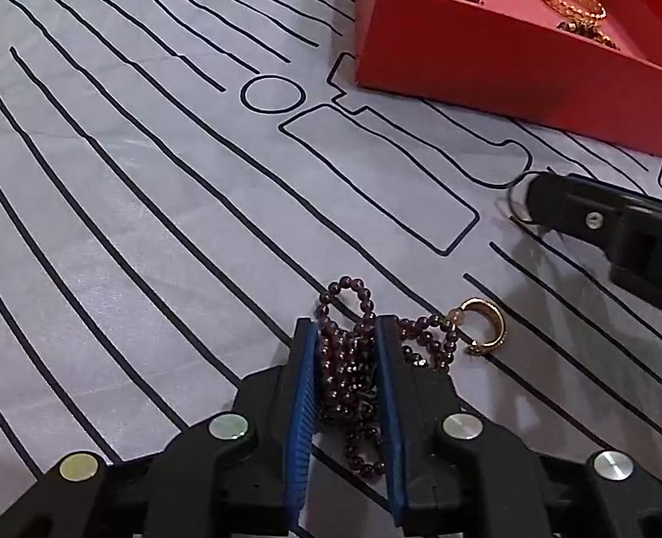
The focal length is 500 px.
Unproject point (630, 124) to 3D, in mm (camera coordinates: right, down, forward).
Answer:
(147, -67, 203)

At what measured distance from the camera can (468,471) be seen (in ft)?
0.239

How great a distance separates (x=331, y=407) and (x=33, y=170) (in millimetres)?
121

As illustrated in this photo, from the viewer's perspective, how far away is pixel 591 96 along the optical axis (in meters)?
0.192

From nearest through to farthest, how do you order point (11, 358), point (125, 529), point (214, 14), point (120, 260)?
point (125, 529) < point (11, 358) < point (120, 260) < point (214, 14)

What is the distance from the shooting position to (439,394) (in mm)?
93

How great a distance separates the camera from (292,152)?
0.170m

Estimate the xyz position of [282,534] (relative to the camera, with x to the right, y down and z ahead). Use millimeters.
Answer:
(-8, 43, 71)

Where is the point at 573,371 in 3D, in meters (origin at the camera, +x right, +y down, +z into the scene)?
(0.077, 0.035, 0.144)

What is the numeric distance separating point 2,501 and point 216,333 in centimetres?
7.5

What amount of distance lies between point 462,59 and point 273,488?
17.4 centimetres

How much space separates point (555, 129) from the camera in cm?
21.4

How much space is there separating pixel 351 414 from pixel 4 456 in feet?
0.293

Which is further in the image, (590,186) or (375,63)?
(375,63)

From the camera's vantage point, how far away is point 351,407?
4.80 inches

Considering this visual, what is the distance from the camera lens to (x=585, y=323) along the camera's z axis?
15.5cm

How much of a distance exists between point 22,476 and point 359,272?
112mm

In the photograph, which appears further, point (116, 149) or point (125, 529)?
point (116, 149)

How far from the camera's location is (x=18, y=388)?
107 mm

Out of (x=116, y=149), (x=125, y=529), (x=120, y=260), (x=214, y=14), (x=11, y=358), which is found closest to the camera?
(x=125, y=529)

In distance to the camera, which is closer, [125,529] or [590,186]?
[125,529]

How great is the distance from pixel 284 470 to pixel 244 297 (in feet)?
0.227

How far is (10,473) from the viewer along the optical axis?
95 millimetres
